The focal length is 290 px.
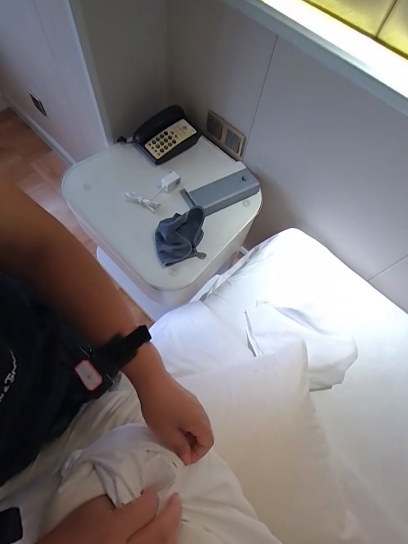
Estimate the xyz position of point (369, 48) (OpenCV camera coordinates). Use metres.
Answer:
(0.403, -0.545, 0.709)

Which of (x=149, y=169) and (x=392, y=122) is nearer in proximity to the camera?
(x=392, y=122)

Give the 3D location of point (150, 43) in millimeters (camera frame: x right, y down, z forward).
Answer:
(-163, -694, 869)

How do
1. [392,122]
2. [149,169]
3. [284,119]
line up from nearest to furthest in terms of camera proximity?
[392,122], [284,119], [149,169]

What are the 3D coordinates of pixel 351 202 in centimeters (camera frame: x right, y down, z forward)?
(50.1, -23.5, 98.2)

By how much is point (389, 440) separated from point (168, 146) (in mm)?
1100

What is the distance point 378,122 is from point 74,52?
885mm

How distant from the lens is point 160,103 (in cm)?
105.8

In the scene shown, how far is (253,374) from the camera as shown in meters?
0.644

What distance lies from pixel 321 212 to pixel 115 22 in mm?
921

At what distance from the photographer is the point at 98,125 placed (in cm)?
105.3

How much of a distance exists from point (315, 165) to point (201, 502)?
99.3cm

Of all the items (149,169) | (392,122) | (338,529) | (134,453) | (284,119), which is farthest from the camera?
(149,169)

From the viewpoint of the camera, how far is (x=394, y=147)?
2.478 ft

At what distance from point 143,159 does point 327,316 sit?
0.806 m

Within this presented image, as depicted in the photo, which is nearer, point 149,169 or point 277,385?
point 277,385

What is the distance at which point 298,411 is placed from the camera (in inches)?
23.18

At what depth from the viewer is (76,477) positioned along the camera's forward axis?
1.109 feet

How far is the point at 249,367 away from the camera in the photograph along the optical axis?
0.659 m

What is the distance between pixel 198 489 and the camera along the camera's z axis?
0.360 metres

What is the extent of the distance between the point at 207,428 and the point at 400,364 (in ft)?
2.375

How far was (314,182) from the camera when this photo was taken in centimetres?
103.3

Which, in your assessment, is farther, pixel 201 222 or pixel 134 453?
pixel 201 222
